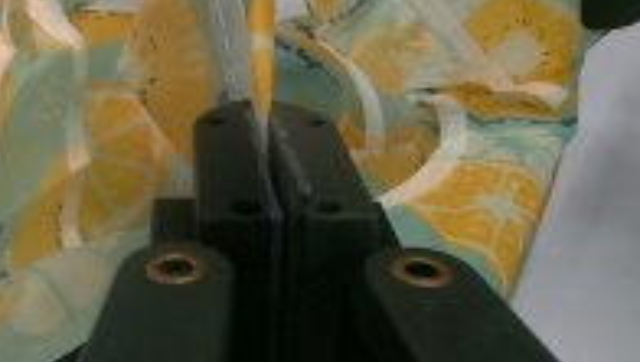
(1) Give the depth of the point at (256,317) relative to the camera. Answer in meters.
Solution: 0.088 m
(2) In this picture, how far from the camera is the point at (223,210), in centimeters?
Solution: 8.6 cm
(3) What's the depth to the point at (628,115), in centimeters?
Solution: 40.2 cm
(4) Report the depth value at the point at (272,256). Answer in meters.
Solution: 0.087 m
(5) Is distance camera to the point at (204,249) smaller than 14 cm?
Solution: Yes
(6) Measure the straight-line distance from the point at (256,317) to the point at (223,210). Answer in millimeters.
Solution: 14 mm
